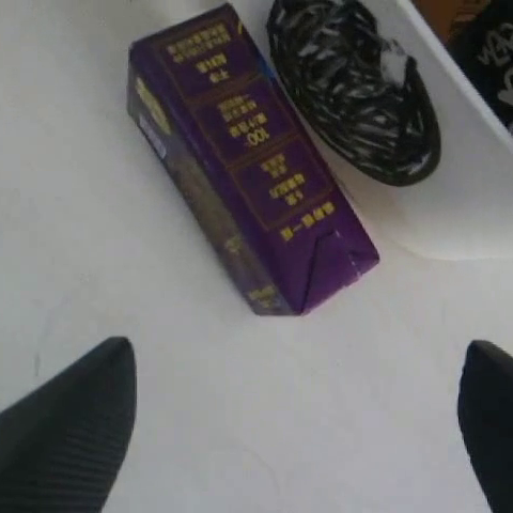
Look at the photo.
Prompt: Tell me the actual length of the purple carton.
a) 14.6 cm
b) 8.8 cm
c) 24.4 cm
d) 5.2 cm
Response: b) 8.8 cm

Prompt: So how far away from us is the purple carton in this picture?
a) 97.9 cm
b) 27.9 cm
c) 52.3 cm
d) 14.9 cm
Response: d) 14.9 cm

